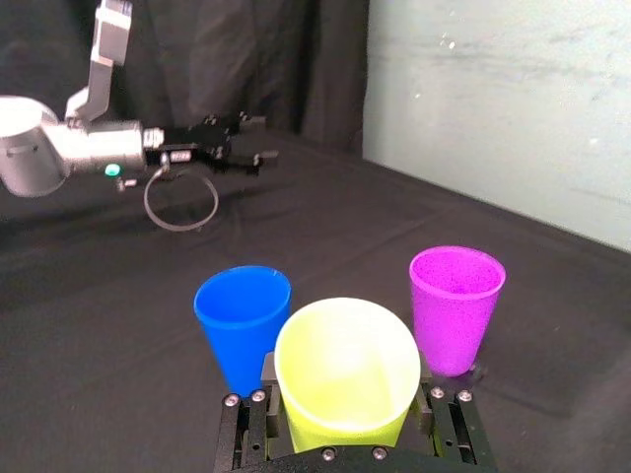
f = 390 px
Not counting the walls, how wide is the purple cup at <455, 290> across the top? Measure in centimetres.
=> 6.2
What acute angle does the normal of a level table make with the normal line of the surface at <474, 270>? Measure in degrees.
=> 84
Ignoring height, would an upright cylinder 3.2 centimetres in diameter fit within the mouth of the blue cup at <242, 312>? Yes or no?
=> Yes
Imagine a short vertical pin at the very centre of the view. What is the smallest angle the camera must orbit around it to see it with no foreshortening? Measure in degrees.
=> 30
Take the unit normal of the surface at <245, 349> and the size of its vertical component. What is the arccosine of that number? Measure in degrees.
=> 81
